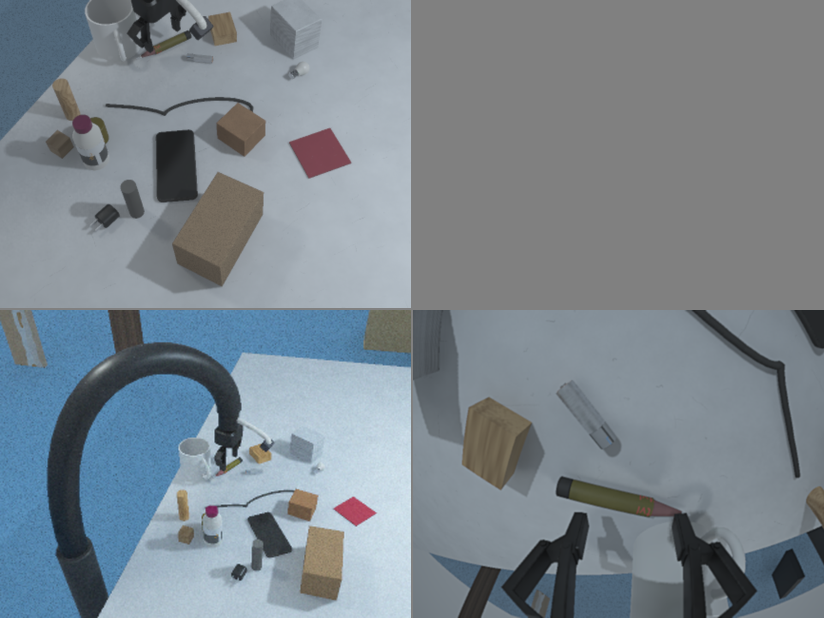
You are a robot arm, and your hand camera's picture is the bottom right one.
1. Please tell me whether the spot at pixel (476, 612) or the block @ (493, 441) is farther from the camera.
spot at pixel (476, 612)
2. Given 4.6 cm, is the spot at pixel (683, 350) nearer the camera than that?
no
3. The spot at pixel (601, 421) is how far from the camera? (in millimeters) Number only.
132
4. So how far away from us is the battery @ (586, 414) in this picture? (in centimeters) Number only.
12.7
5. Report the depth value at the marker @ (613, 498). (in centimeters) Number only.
16.2
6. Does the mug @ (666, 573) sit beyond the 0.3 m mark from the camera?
no
